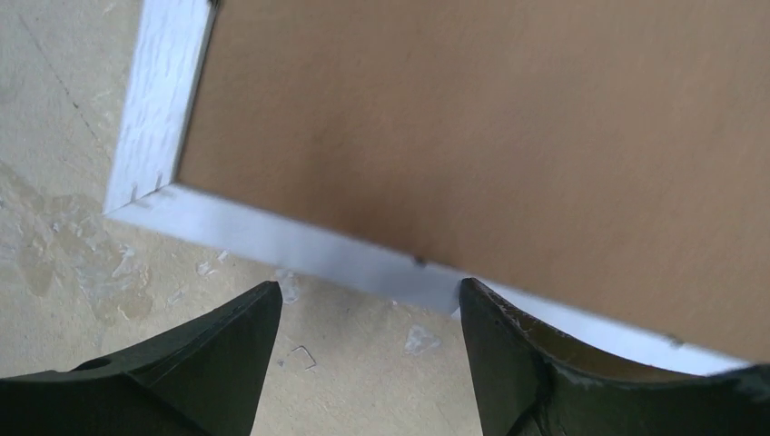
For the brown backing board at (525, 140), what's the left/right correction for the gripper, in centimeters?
Right 6.1 centimeters
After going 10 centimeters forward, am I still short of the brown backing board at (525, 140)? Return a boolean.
False
